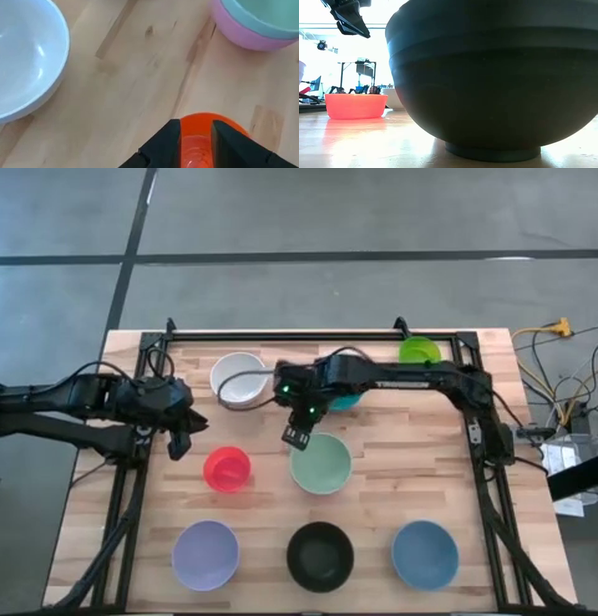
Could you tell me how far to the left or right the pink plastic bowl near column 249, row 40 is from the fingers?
right 83 millimeters

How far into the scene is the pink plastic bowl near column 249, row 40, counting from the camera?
321 millimeters

